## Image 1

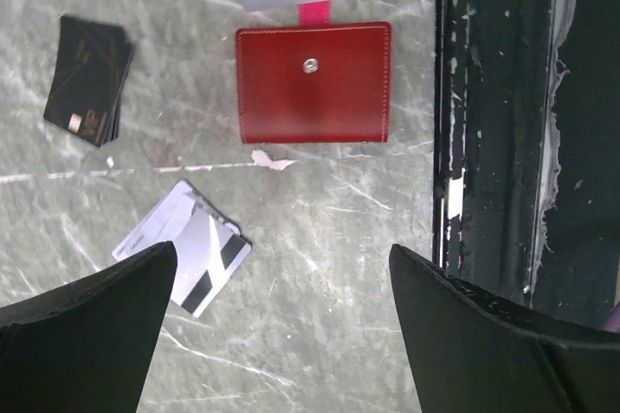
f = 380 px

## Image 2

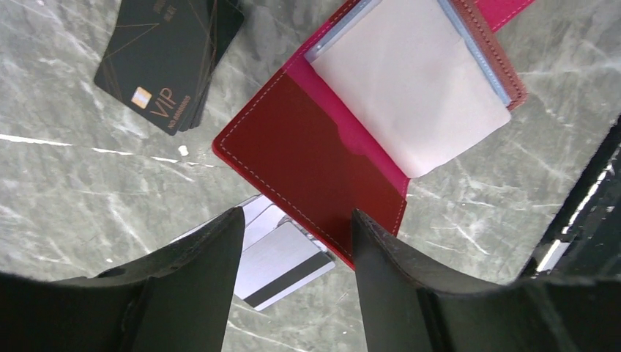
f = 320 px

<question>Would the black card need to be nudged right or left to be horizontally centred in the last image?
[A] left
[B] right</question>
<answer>B</answer>
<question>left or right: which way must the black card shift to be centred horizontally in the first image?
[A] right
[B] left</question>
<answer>A</answer>
